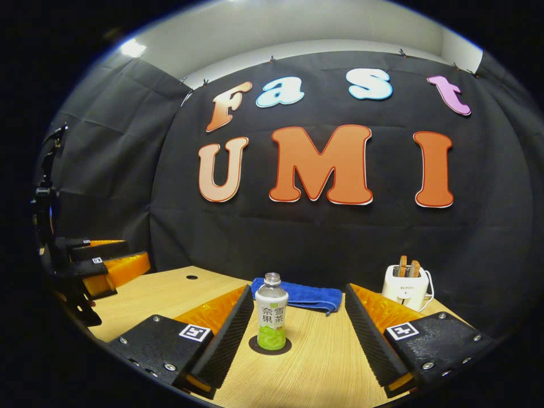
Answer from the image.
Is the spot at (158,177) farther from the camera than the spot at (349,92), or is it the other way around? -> spot at (158,177)
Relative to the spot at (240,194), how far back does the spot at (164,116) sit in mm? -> 262
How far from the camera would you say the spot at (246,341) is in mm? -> 270
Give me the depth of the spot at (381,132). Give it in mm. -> 459
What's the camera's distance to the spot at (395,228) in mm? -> 428
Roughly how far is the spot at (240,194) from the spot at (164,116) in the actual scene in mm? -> 926
